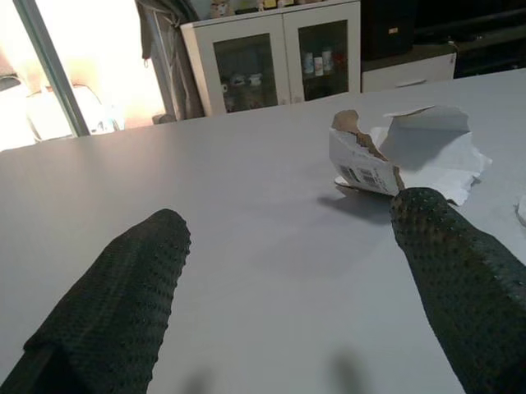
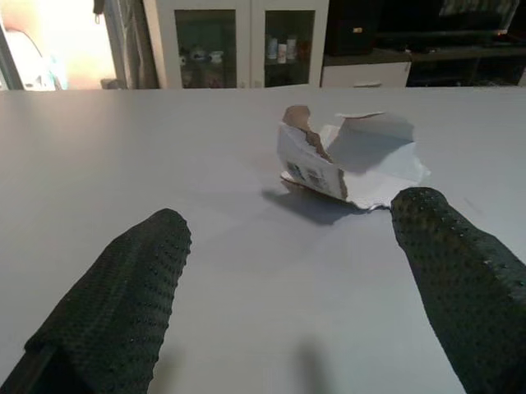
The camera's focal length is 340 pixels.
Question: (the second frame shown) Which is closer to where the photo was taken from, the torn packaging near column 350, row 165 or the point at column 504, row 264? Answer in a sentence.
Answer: The point at column 504, row 264 is closer.

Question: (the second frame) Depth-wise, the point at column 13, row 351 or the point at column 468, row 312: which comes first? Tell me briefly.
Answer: Closer: the point at column 468, row 312

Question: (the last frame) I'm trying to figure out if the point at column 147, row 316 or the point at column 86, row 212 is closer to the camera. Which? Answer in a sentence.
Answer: The nearer one is the point at column 147, row 316.

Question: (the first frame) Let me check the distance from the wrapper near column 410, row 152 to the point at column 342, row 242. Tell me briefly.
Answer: Roughly 14.8 centimetres.

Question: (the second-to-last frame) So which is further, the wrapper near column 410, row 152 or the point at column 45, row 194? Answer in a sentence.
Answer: I'd go with the point at column 45, row 194.

